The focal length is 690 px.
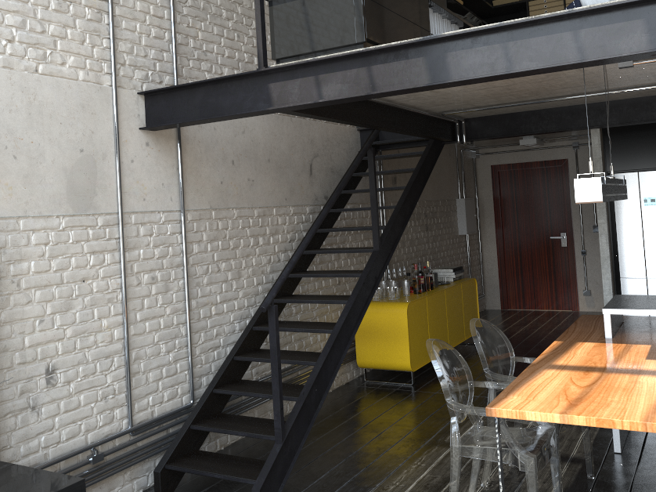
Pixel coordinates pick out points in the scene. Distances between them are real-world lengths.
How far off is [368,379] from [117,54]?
401 centimetres

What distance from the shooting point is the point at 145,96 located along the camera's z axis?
4423 millimetres

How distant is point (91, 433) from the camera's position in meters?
4.04

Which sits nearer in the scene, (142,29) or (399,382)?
(142,29)

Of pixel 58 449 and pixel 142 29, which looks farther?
pixel 142 29

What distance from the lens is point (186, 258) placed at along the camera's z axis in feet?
15.5

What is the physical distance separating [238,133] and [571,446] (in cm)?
324

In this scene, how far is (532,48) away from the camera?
10.6 feet

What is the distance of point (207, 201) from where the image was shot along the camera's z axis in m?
4.99

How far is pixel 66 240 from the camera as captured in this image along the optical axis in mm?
3877

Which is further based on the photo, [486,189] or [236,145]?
[486,189]

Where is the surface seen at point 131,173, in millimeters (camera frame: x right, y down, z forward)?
(-1245, -456, 4317)

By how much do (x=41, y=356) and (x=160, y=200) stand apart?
1.29m

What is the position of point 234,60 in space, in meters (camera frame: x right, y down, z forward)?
(-0.73, -1.45, 5.32)

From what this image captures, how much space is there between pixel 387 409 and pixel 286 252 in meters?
1.53

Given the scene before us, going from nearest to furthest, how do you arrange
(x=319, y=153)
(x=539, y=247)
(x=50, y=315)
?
(x=50, y=315), (x=319, y=153), (x=539, y=247)

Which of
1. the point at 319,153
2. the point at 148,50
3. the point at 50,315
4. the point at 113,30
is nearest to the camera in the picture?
the point at 50,315

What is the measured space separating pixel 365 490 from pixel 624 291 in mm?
4203

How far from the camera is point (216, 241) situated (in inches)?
200

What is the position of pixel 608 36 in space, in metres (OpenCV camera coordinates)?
(1.26, -0.94, 3.08)

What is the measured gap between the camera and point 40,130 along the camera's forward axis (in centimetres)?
371

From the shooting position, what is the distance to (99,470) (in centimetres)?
409

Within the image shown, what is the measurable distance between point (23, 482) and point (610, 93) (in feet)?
15.7
